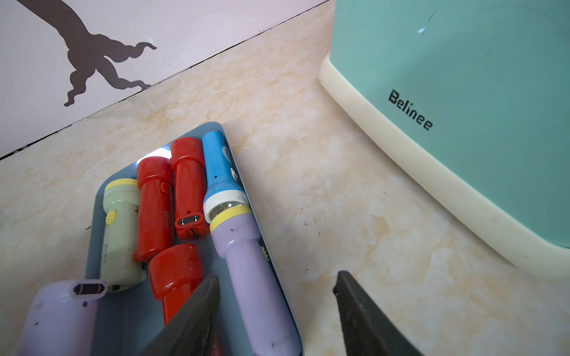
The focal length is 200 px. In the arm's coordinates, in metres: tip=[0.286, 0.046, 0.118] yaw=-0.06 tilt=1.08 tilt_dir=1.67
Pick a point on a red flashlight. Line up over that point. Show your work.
Red flashlight: pixel (155, 174)
Going straight down, the gripper lands at: (312, 300)
Offset right in the image ≈ -0.185 m
Offset up in the image ≈ 0.128 m
Image right, in the arm's axes = (cos(yaw), sin(yaw)) = (cos(-0.06), sin(-0.06)) = (0.998, -0.060)
Image up, in the arm's axes = (-sin(yaw), cos(yaw)) = (0.060, 0.998)
Move = offset right × image right + offset up × image up = -0.185 × (0.998, -0.060) + 0.128 × (0.060, 0.998) = (-0.177, 0.139) m
Target = tip + move = (0.286, 0.046) + (-0.177, 0.139) = (0.109, 0.185) m
Distance to move = √((-0.177)² + 0.139²) = 0.225 m
Lined up to begin with (within 0.02 m)? 0.225 ≥ 0.02, so no
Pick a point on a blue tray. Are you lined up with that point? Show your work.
Blue tray: pixel (129, 323)
Going straight down, the gripper lands at: (312, 300)
Offset right in the image ≈ -0.198 m
Offset up in the image ≈ -0.019 m
Image right, in the arm's axes = (cos(yaw), sin(yaw)) = (cos(-0.06), sin(-0.06)) = (0.998, -0.060)
Image up, in the arm's axes = (-sin(yaw), cos(yaw)) = (0.060, 0.998)
Move = offset right × image right + offset up × image up = -0.198 × (0.998, -0.060) + (-0.019) × (0.060, 0.998) = (-0.199, -0.007) m
Target = tip + move = (0.286, 0.046) + (-0.199, -0.007) = (0.087, 0.039) m
Distance to move = √((-0.199)² + (-0.007)²) = 0.199 m
Lined up (within 0.02 m)? 0.199 ≥ 0.02, so no
